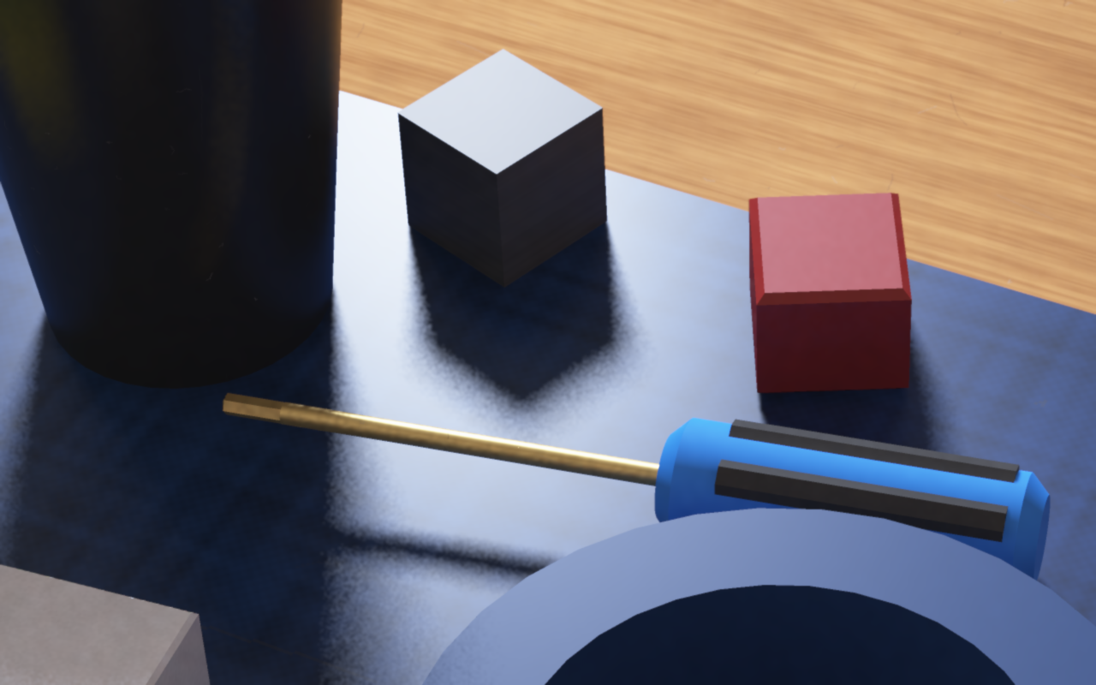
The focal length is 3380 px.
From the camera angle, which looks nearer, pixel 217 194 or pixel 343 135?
pixel 217 194

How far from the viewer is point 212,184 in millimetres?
536

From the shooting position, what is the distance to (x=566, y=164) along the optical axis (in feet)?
1.906

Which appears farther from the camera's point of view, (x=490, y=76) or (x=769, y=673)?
(x=490, y=76)

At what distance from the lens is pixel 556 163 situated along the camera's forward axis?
0.579 meters

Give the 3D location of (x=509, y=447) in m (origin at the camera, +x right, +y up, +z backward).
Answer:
(-0.006, -0.017, -0.536)

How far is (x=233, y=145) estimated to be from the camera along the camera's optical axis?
1.745 feet

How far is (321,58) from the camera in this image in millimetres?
538

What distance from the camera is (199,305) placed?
0.554 meters

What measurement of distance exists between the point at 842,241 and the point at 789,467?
0.053 metres

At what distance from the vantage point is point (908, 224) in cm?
160.0

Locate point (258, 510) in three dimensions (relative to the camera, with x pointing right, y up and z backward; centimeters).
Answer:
(-4.7, -2.7, -54.5)

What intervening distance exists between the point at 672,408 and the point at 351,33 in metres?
1.195

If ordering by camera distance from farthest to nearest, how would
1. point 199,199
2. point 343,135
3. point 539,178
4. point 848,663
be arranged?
point 343,135 → point 539,178 → point 199,199 → point 848,663

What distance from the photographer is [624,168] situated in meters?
1.642

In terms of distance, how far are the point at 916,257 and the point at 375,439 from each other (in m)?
1.059

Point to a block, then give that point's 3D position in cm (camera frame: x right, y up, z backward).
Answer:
(829, 293), at (4.5, 0.8, -54.6)

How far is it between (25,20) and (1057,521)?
0.588 feet
